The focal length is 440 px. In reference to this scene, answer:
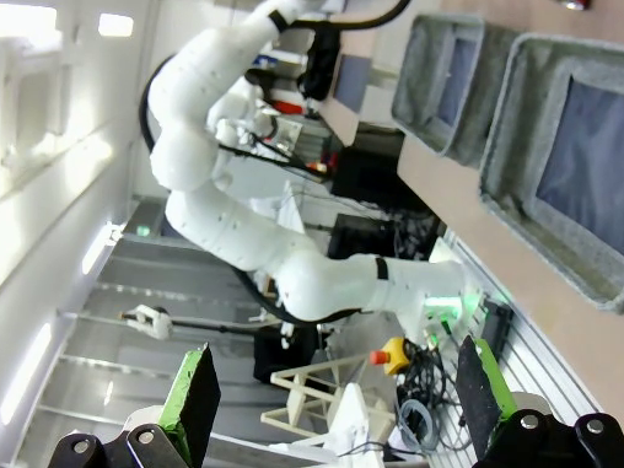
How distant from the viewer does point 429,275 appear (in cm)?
92.4

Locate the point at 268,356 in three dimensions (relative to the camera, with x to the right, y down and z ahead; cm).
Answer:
(-29.0, 82.3, 293.6)

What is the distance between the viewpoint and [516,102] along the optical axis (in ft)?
1.652

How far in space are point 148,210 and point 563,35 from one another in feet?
18.764

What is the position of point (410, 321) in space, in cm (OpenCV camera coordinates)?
(21.3, 18.7, 94.2)

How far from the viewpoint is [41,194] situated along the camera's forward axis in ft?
9.196

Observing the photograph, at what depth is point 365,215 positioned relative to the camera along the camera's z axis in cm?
320.7

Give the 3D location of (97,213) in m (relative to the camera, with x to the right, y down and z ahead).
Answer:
(-2.267, -0.225, 4.405)

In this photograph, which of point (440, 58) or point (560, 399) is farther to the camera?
point (440, 58)

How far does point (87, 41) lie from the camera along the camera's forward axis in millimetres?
3180

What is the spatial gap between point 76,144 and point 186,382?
12.818 ft

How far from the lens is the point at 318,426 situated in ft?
9.283

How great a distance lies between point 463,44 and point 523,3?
0.183m

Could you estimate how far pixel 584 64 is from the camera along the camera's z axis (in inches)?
17.19

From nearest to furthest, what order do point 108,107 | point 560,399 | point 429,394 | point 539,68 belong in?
1. point 539,68
2. point 560,399
3. point 429,394
4. point 108,107

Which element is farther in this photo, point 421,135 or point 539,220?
point 421,135

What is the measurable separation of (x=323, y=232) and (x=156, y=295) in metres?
2.204

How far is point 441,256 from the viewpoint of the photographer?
1031 mm

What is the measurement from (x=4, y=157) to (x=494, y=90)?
2.619 m

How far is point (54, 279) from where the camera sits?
11.037 ft

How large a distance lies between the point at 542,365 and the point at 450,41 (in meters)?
0.612

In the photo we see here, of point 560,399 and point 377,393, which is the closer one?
point 560,399

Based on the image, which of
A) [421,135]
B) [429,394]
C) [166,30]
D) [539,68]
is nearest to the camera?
[539,68]
